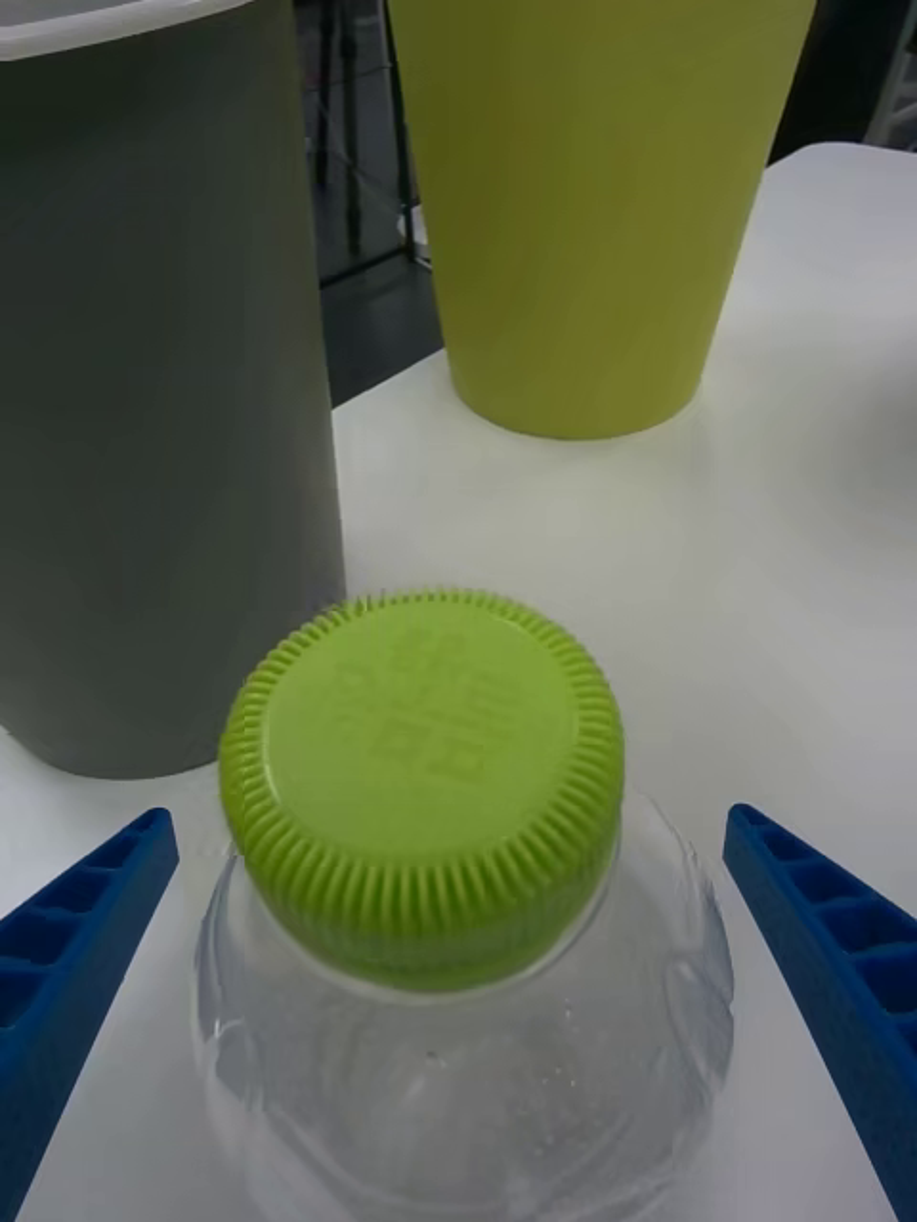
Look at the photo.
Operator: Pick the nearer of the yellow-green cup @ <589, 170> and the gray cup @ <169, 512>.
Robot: the gray cup
